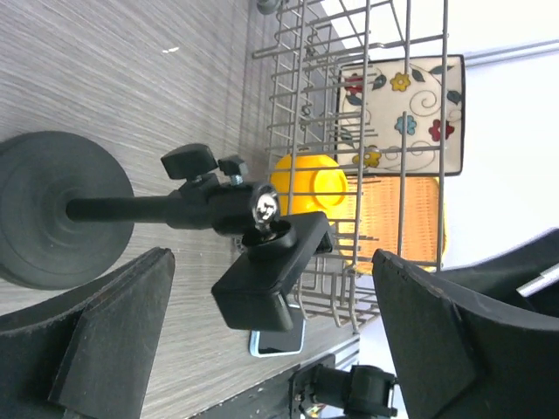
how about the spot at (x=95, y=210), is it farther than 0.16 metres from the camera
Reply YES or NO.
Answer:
YES.
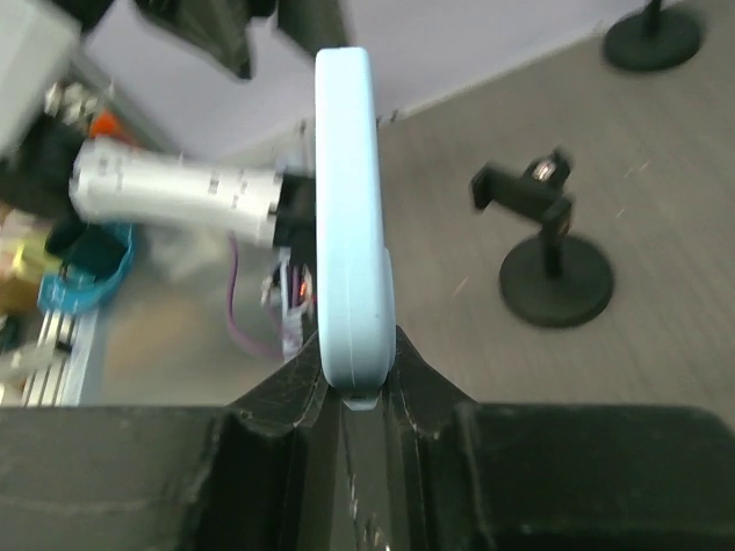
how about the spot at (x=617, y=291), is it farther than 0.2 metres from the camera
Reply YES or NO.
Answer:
YES.
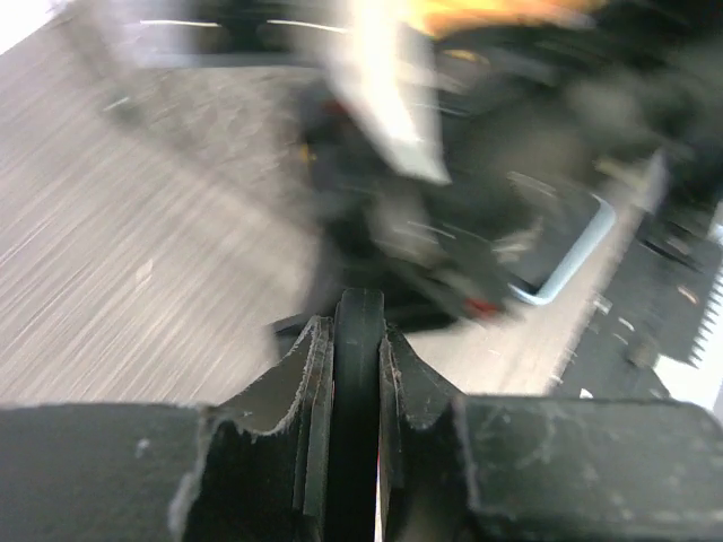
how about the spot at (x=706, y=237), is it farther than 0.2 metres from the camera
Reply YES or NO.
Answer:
YES.
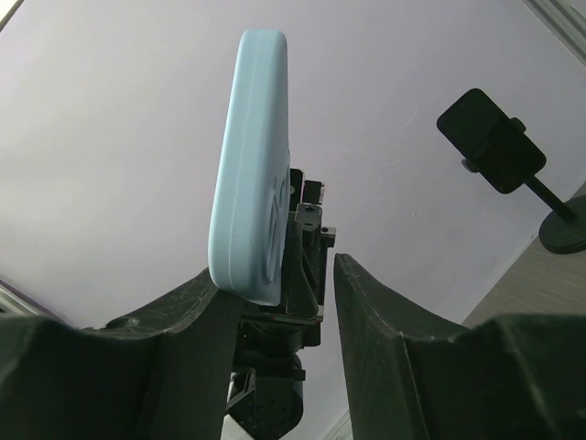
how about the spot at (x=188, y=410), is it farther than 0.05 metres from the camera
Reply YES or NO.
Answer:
YES.
